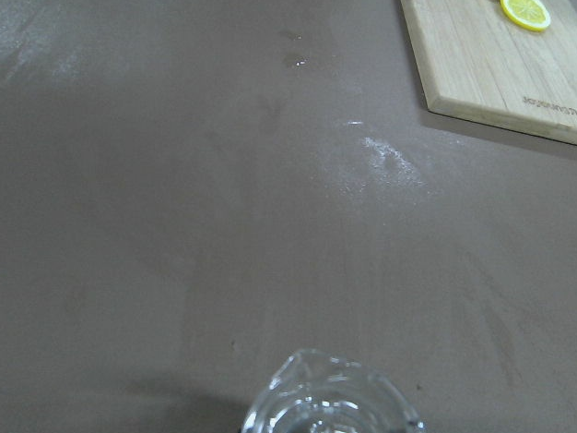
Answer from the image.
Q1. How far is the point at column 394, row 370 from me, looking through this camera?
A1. It's about 216 mm away.

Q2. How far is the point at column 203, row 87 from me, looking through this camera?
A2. It's about 303 mm away.

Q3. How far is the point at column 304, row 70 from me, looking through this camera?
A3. It's about 345 mm away.

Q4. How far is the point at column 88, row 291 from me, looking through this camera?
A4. It's about 201 mm away.

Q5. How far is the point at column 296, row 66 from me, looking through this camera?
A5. It's about 345 mm away.

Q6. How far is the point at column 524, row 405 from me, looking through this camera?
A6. It's about 222 mm away.

